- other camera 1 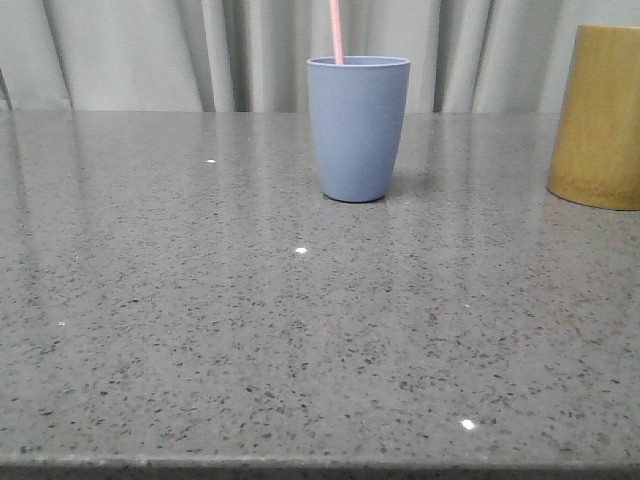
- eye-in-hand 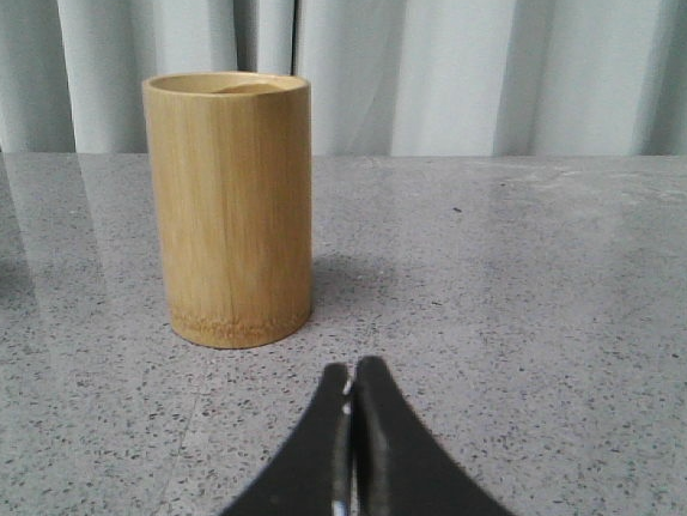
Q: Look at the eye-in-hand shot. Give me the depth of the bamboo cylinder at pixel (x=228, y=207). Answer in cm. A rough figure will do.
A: About 27 cm.
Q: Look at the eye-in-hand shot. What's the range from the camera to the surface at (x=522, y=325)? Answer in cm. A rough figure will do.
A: About 33 cm.
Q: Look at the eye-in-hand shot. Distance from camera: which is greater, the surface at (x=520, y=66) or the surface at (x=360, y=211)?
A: The surface at (x=520, y=66).
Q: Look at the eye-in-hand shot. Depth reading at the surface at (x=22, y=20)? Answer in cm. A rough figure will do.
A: About 64 cm.
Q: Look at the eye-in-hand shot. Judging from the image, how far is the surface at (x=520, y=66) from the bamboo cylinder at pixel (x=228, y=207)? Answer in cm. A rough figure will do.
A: About 50 cm.
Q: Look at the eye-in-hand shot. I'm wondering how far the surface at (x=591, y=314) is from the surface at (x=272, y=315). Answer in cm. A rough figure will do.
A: About 19 cm.
